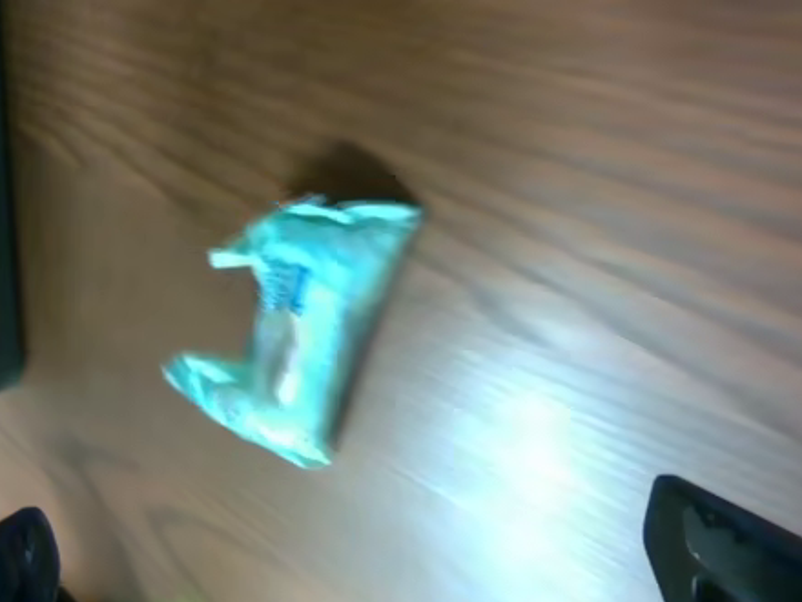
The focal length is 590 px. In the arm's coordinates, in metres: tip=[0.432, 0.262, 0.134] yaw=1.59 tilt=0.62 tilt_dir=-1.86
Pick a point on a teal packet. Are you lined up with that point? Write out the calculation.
Teal packet: pixel (319, 249)
Spot straight below the gripper: (562, 340)
Error right in the picture ≈ -0.078 m
Error up in the picture ≈ 0.031 m
Picture right, in the arm's axes = (cos(yaw), sin(yaw)) = (cos(1.59), sin(1.59)) = (-0.019, 1.000)
Picture up, in the arm's axes = (-sin(yaw), cos(yaw)) = (-1.000, -0.019)
Move = error right × picture right + error up × picture up = -0.078 × (-0.019, 1.000) + 0.031 × (-1.000, -0.019) = (-0.030, -0.079) m
Goal = tip + move = (0.432, 0.262) + (-0.030, -0.079) = (0.402, 0.183) m
Length of the move = √((-0.030)² + (-0.079)²) = 0.085 m
Lined up (within 0.02 m)? 0.085 ≥ 0.02, so no
